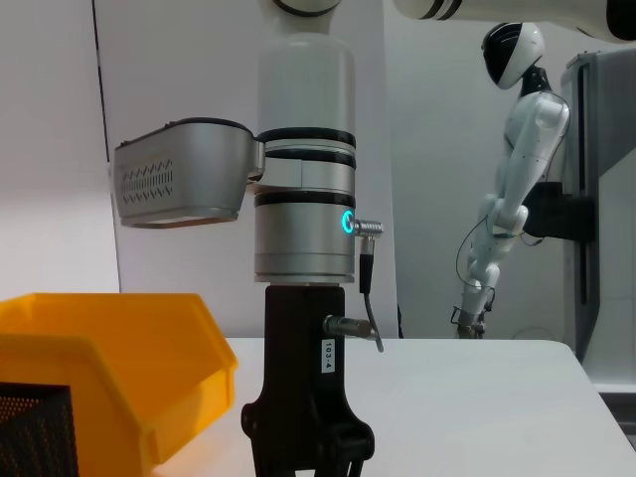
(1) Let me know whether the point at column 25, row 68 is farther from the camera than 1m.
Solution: no
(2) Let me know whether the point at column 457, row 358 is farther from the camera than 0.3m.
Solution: yes
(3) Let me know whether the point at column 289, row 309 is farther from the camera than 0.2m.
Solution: yes
